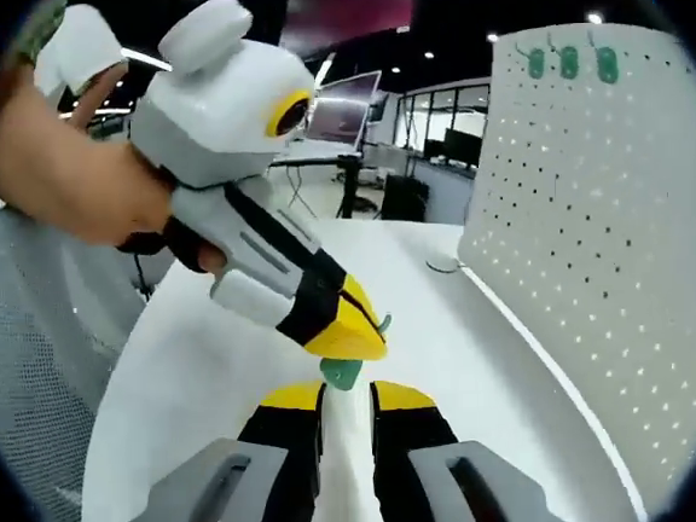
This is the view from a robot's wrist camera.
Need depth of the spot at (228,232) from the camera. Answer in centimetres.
9.1 cm

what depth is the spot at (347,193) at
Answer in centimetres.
81.1 cm

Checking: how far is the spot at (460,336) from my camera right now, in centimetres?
23.5 cm

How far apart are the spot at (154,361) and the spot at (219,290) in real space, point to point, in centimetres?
15.7 cm

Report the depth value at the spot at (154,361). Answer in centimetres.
16.0 cm

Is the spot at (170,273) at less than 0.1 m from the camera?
no

